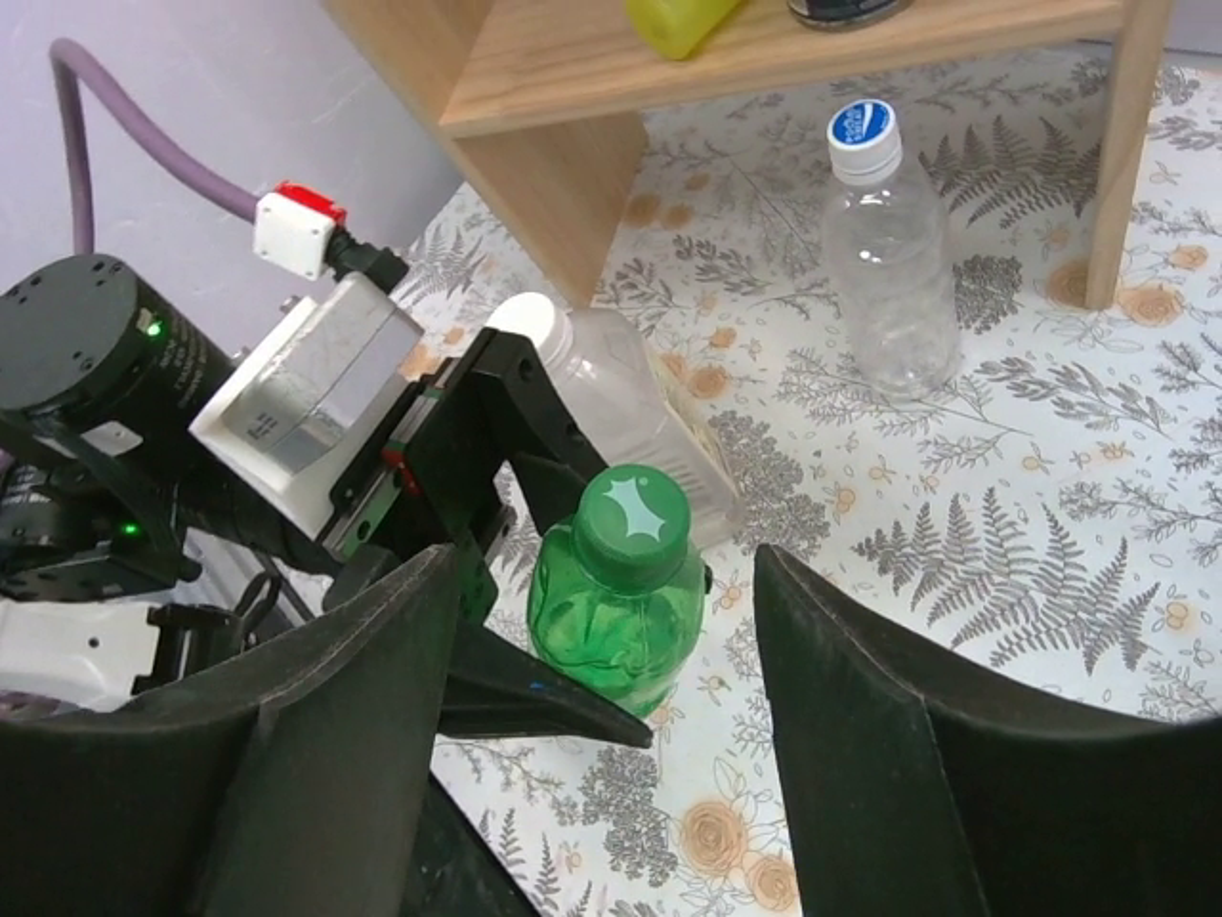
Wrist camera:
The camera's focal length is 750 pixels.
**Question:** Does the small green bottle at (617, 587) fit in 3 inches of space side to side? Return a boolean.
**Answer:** True

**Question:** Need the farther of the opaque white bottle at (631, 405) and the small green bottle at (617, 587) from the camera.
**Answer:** The opaque white bottle.

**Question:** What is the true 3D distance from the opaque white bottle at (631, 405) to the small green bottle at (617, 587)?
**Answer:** 7.0 inches.

